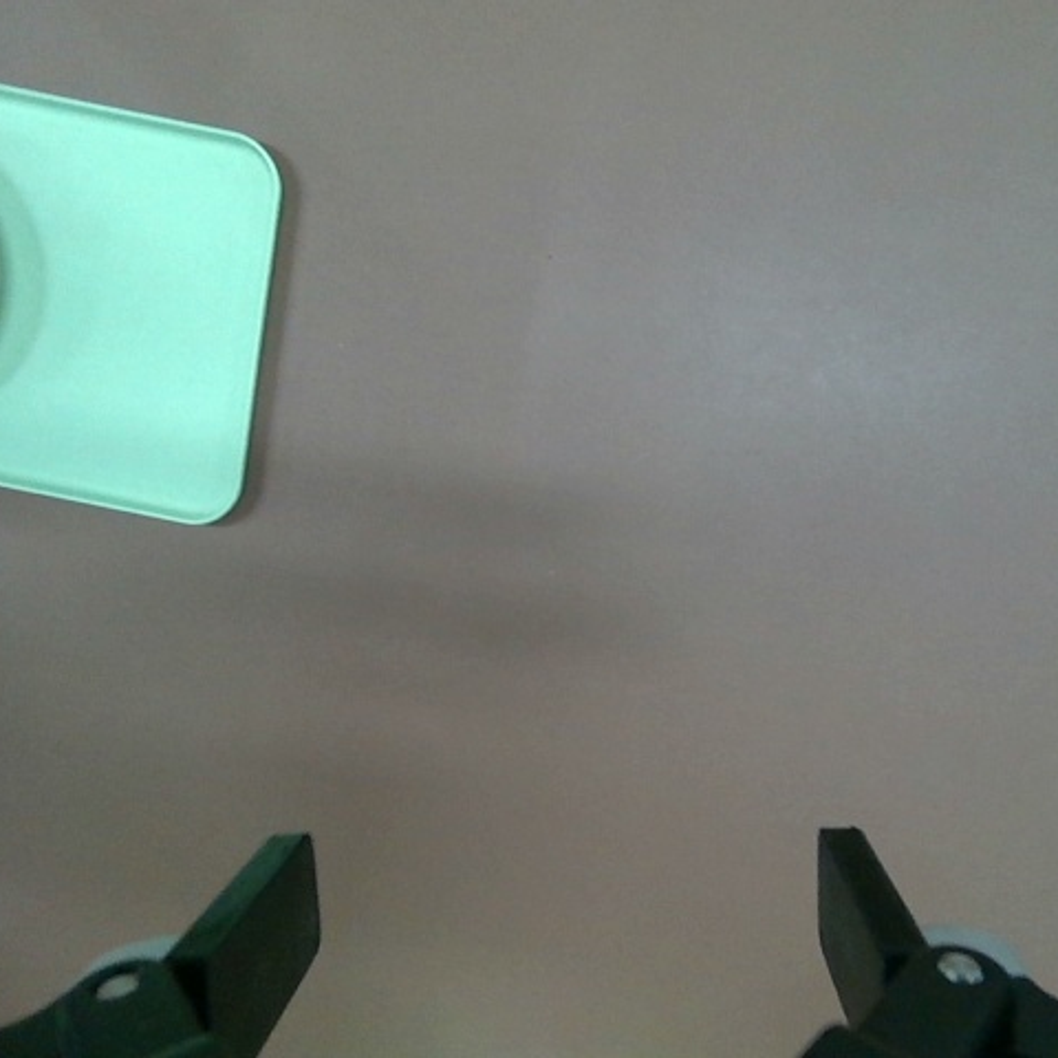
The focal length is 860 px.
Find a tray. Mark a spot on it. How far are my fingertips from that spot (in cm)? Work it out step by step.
Where the fingertips would meet: at (568, 843), depth ≈ 16.4 cm
Tray: at (106, 386), depth ≈ 59.5 cm
Ahead = object depth - fingertip depth = 59.5 - 16.4 = 43.1 cm
Right of the fingertips ≈ -35.3 cm
Down from the fingertips ≈ -16.2 cm
Straight-line distance = √(ahead² + right² + down²) = √(43.1² + (-35.3)² + (-16.2)²) = 58.0 cm
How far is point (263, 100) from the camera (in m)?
0.56
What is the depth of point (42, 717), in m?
0.64
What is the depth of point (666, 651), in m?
0.61
